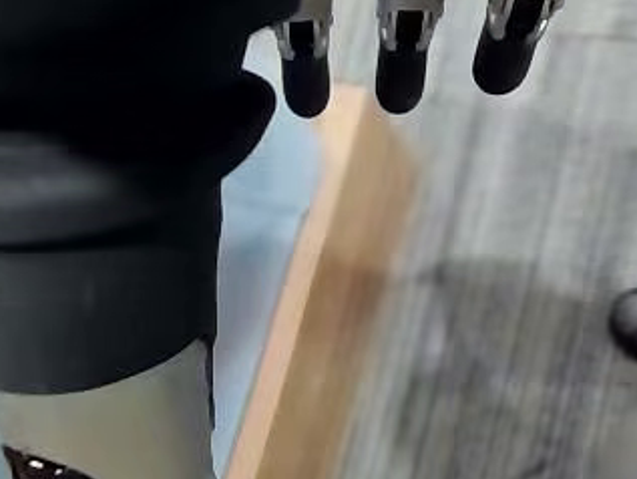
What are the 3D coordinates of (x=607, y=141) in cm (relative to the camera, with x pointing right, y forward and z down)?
(27.5, 58.5, -9.3)

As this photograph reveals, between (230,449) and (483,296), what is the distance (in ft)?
0.96

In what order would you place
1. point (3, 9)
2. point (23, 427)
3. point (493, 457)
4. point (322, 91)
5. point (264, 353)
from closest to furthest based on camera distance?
point (3, 9)
point (23, 427)
point (322, 91)
point (264, 353)
point (493, 457)

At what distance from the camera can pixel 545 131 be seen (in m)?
0.61

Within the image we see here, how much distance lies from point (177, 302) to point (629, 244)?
0.58 metres

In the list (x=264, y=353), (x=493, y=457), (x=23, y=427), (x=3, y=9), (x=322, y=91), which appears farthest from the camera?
(x=493, y=457)

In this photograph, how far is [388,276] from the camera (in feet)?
2.04

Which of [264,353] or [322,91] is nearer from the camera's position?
[322,91]

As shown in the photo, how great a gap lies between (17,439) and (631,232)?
59.3 centimetres

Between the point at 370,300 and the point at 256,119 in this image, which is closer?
the point at 256,119

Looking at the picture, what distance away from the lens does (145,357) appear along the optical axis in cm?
6.3

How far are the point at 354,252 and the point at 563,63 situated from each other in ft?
0.98

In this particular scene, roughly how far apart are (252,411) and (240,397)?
0.03 metres

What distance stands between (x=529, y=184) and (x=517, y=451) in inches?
9.99

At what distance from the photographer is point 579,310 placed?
1.857 ft

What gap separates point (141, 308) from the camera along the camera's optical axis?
60 mm

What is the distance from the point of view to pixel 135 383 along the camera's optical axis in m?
0.06

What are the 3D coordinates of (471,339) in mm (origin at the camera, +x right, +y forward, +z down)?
(148, 594, 97)

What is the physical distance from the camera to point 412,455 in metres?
0.59

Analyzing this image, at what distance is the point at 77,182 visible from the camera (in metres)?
0.05

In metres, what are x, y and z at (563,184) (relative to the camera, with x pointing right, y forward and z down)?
(0.236, 0.592, -0.053)

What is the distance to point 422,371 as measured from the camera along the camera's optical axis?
604 millimetres

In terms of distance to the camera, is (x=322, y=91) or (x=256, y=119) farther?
(x=322, y=91)
